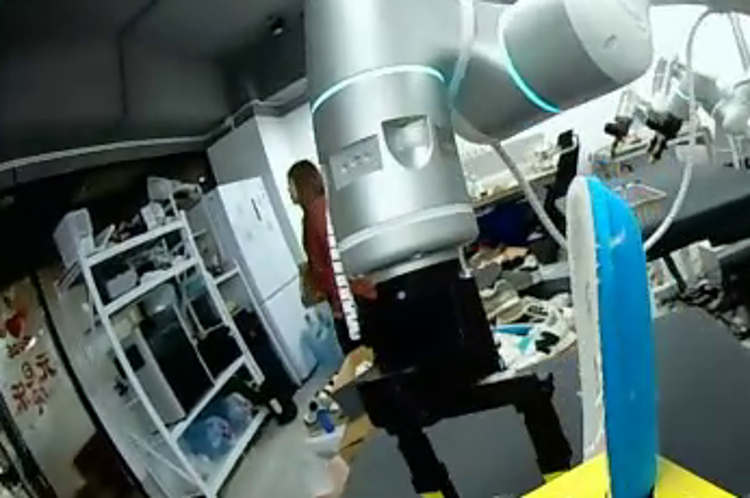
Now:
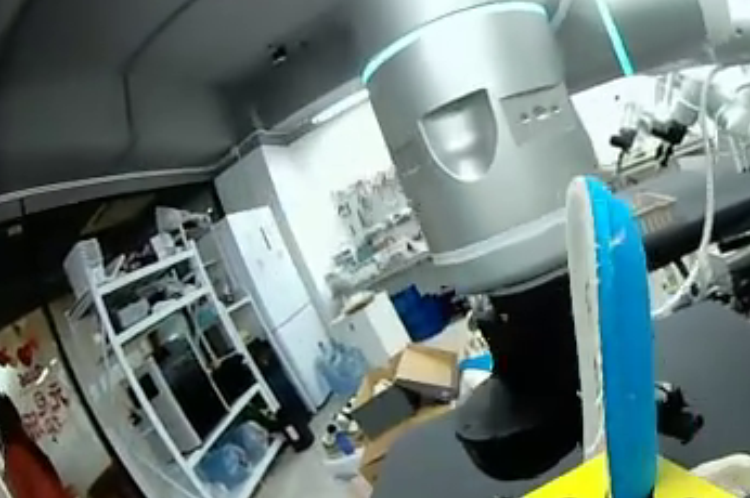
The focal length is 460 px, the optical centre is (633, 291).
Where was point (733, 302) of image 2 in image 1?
[721, 297]
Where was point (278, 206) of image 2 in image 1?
[270, 178]
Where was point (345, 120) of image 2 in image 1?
hidden
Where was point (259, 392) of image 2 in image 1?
[244, 365]
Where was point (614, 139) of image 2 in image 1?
[609, 127]
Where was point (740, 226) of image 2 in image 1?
[731, 224]
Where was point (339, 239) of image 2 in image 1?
hidden
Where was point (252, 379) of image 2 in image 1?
[238, 352]
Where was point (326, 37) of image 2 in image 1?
hidden
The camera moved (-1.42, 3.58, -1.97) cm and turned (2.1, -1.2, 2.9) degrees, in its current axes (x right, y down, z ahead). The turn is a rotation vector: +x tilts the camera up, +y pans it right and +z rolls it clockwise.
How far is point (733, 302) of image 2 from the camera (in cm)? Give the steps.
Same point in image 1: (721, 297)
Lens distortion: small
Corrected for the turn = (721, 297) rotated by (-2.1, 1.2, -2.9) degrees = (732, 309)
Disparity in y = 309 - 302 = 7 px, too small to triangulate
Depth by eye ≈ 222.0 cm
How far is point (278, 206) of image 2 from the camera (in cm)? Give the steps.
Same point in image 1: (270, 178)
Lens distortion: too large to triangulate
Depth by eye ≈ 350.9 cm
